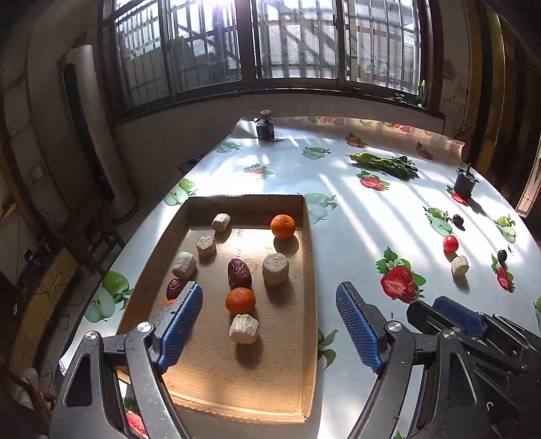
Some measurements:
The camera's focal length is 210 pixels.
<question>From the camera's view, to catch the red tomato located at [448, 239] before it topples sideways into the orange located at [282, 224], put the support on its right or left side?
a) left b) right</question>
<answer>a) left</answer>
<question>To nest the red tomato located at [448, 239] onto the orange located at [282, 224], which horizontal direction must the red tomato located at [448, 239] move as the camera sees it: right or left?
a) left b) right</question>
<answer>a) left</answer>
